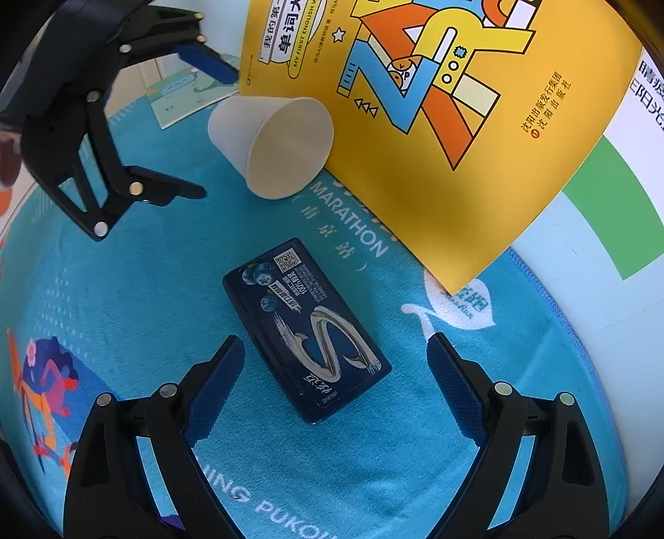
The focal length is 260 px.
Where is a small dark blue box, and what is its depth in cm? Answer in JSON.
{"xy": [314, 345], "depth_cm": 11.8}
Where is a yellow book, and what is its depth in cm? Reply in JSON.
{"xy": [467, 111], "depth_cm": 9.4}
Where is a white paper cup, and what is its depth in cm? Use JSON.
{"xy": [277, 141], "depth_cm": 14.0}
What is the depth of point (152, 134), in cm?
22.3
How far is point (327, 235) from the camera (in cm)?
16.7
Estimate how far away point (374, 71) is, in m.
0.118
